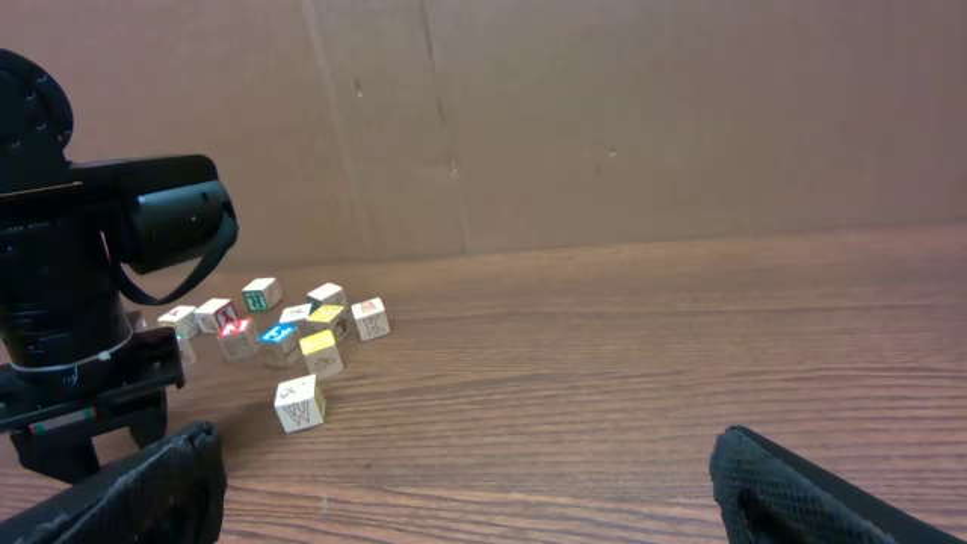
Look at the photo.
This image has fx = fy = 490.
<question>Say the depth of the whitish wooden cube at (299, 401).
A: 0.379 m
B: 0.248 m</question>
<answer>A</answer>
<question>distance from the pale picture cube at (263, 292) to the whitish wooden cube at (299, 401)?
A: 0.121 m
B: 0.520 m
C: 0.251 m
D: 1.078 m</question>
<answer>C</answer>
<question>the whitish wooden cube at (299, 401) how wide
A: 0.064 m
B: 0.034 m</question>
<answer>B</answer>
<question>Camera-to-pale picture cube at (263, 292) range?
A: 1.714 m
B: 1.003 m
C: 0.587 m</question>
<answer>C</answer>
